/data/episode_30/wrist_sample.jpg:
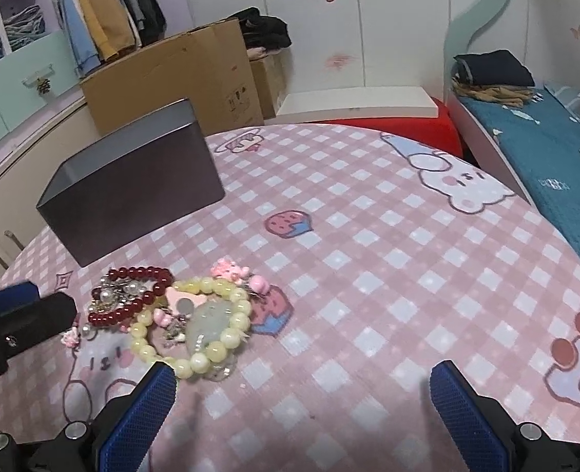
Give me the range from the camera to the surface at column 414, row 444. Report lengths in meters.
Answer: approximately 0.098 metres
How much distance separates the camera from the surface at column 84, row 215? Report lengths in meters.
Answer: approximately 0.206 metres
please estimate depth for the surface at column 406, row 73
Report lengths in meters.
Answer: approximately 1.269 metres
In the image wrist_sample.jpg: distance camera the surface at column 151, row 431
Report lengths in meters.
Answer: approximately 0.082 metres
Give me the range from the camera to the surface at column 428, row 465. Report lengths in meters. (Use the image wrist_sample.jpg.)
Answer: approximately 0.090 metres
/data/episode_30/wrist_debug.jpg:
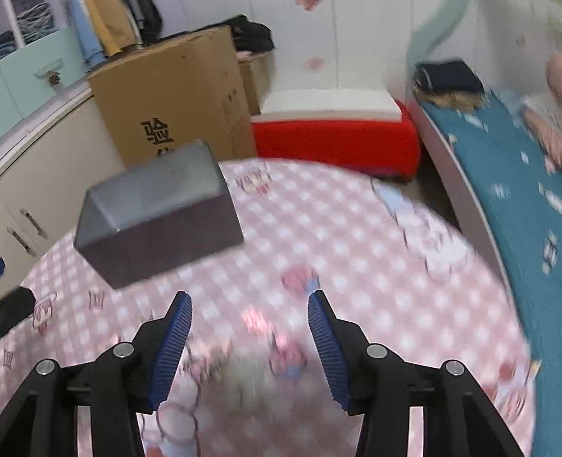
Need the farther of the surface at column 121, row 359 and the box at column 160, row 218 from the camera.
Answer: the box at column 160, row 218
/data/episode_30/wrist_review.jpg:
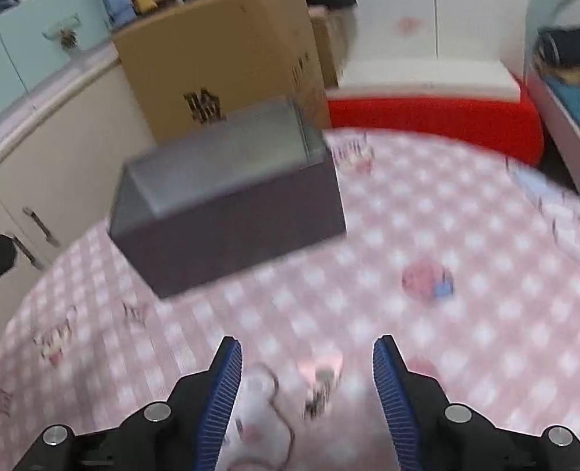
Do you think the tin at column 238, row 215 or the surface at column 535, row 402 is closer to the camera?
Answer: the surface at column 535, row 402
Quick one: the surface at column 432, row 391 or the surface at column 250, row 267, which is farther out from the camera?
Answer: the surface at column 250, row 267
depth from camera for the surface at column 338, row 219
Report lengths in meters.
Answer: approximately 0.233 metres
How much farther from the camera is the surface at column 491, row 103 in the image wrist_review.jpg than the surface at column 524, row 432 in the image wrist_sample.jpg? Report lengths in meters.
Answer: 0.938 metres
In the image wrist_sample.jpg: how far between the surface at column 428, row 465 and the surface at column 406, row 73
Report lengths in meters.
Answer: approximately 1.532 metres
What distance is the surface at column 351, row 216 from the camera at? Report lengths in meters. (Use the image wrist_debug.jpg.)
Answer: approximately 0.268 metres
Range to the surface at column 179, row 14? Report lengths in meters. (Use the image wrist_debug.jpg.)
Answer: approximately 1.013 metres
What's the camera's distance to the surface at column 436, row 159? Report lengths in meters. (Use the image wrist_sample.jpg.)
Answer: approximately 0.237 metres
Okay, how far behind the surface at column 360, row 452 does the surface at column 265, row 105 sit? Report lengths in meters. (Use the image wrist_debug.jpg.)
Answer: approximately 1.195 metres
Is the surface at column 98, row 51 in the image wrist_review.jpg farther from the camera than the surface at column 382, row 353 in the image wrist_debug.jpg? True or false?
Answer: true
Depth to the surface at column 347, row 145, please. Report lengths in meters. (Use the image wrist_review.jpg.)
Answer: approximately 0.322 metres
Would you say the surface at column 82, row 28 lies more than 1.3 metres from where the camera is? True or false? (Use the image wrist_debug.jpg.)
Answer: false
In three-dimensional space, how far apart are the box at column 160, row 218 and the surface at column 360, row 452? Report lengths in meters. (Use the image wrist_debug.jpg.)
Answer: approximately 0.202 metres
